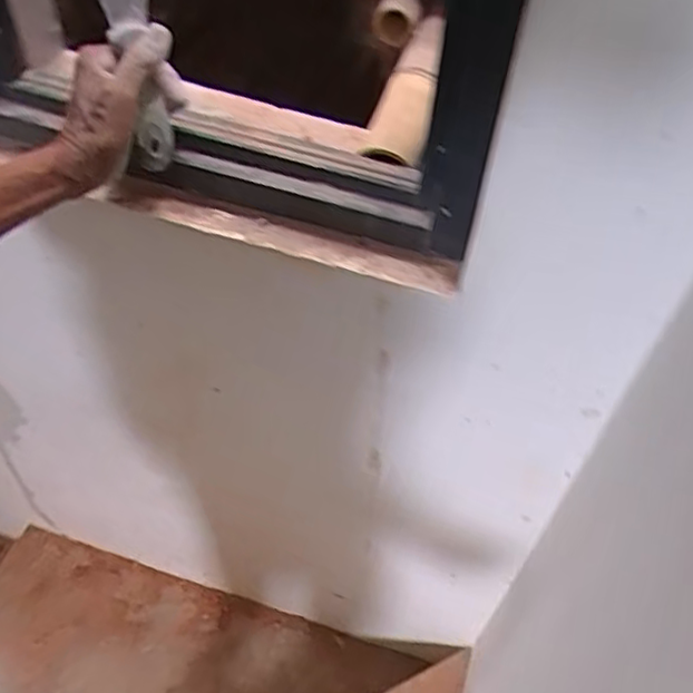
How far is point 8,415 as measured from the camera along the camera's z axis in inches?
43.12

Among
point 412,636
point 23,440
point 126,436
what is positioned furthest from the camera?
point 412,636

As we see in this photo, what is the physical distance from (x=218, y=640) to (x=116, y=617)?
196 mm

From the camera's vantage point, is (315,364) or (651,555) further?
(315,364)

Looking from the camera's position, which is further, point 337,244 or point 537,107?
point 337,244

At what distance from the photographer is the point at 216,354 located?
0.807 meters

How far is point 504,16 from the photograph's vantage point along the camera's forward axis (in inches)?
25.52

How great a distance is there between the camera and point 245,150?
625 mm

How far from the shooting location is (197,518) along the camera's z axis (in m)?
1.171

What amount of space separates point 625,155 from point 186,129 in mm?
378

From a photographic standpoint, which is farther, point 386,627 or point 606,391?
point 386,627

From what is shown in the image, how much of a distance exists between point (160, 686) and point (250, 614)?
190 mm

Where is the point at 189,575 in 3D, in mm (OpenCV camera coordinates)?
(-294, 431, 1401)

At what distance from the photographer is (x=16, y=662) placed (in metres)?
1.345

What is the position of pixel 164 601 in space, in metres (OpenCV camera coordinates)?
(-0.343, 0.480, 1.409)

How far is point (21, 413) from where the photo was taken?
3.489 ft

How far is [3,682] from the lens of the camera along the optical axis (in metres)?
1.329

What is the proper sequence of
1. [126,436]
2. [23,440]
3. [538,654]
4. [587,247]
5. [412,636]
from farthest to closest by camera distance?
[412,636], [23,440], [126,436], [538,654], [587,247]

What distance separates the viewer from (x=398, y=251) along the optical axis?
2.052 feet

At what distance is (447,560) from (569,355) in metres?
0.485

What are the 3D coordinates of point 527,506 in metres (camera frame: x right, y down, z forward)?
(0.205, 0.181, 0.818)

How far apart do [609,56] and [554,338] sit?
29.6 centimetres

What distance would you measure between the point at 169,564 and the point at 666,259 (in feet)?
3.759
